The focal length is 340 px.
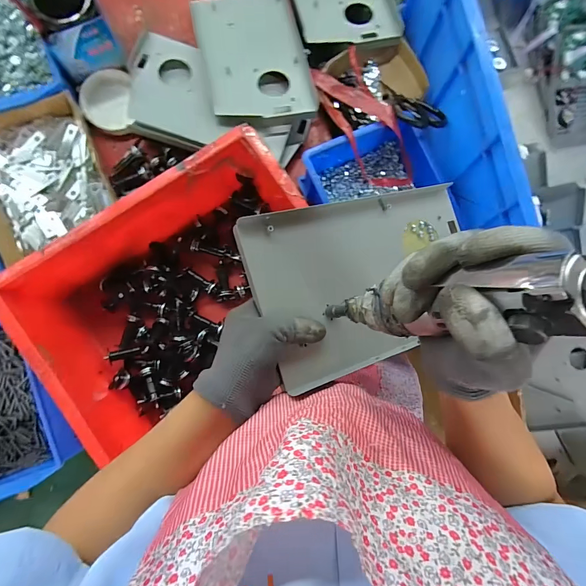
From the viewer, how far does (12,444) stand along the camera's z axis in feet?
1.754

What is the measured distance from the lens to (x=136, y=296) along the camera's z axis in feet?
1.847

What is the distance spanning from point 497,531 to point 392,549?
59 millimetres

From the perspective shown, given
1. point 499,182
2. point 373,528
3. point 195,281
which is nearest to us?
point 373,528

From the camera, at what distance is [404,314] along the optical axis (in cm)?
19.7

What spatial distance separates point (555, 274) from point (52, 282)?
0.544 m

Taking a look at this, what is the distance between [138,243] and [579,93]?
80.2 centimetres

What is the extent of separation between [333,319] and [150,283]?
0.352 m

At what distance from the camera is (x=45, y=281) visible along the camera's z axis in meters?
0.461

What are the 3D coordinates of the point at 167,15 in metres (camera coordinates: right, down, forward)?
(-0.223, -0.492, 0.648)

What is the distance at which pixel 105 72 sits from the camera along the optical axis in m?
0.600

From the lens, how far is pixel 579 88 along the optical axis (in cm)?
60.4

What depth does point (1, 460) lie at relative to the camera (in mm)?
526

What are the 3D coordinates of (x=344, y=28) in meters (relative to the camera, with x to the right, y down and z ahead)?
(0.090, -0.454, 0.613)

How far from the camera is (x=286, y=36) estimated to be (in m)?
0.603

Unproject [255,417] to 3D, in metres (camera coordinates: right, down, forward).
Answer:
(-0.031, 0.105, 0.278)

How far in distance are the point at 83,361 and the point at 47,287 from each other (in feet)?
0.372

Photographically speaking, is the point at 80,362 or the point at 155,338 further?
the point at 155,338

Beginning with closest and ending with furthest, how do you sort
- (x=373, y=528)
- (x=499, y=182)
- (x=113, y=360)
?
(x=373, y=528) → (x=499, y=182) → (x=113, y=360)

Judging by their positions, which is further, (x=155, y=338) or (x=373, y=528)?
(x=155, y=338)

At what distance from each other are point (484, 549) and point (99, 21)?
75.7 cm

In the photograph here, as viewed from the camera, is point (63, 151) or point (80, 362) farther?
point (63, 151)

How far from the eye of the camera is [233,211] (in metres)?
0.588
